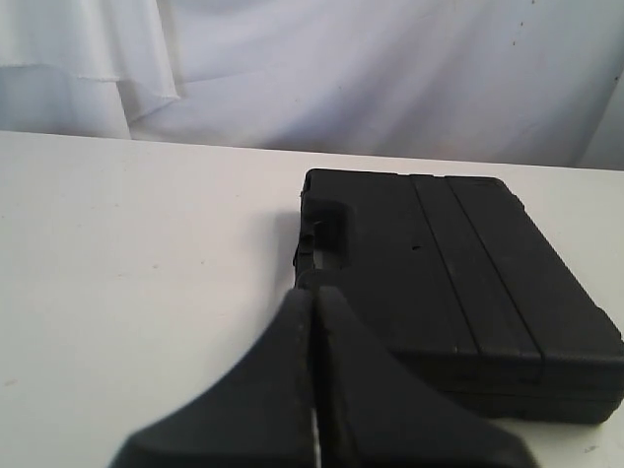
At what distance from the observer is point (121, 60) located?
0.78 metres

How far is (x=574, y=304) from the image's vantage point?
347 millimetres

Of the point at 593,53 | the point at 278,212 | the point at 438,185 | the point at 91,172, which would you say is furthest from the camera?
the point at 593,53

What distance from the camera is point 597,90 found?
2.695 ft

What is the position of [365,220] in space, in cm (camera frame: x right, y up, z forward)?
(4.7, 1.2, 43.1)

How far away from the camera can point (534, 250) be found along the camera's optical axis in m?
0.40

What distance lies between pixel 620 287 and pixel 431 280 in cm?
22.3

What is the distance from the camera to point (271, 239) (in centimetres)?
50.2

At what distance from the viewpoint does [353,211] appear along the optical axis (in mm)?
444

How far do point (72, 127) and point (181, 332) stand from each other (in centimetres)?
58.4

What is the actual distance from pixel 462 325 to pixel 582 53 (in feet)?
2.25

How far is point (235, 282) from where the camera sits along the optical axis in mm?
441

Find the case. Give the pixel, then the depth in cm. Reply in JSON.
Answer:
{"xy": [460, 285], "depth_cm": 35.9}

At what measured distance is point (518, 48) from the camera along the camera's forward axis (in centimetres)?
80.0

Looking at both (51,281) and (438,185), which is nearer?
(51,281)

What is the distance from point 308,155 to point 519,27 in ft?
1.38

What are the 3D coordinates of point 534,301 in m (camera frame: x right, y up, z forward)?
(0.157, -0.048, 0.347)

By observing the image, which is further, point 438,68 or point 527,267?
point 438,68
